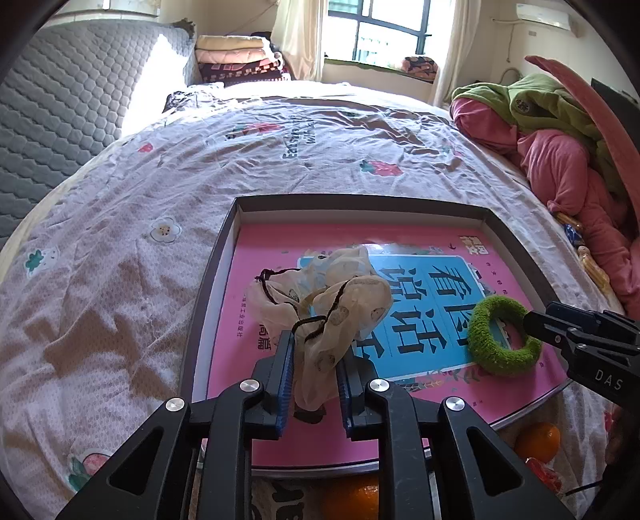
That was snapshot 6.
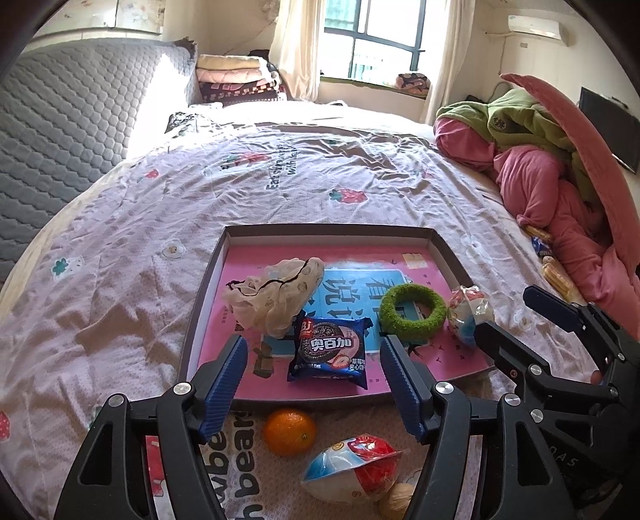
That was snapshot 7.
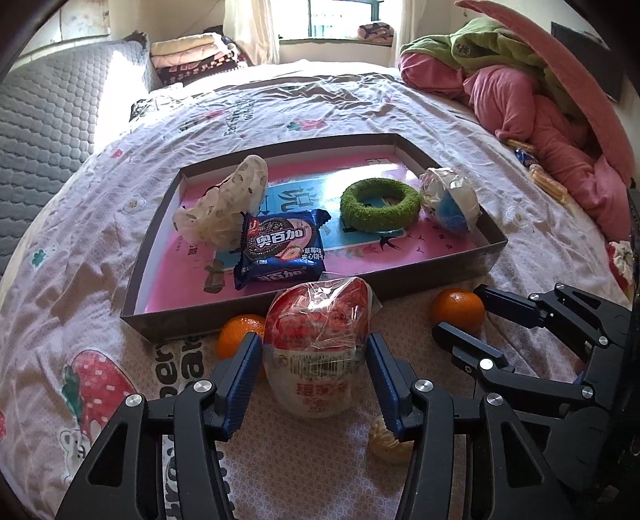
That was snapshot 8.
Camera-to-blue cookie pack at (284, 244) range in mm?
172 millimeters
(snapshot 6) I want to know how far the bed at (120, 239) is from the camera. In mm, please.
199 millimeters
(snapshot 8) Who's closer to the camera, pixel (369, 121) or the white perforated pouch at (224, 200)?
The white perforated pouch at (224, 200)
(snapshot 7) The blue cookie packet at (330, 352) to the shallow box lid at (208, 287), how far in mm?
148 millimeters
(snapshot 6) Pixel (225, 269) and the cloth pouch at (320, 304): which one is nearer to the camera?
The cloth pouch at (320, 304)
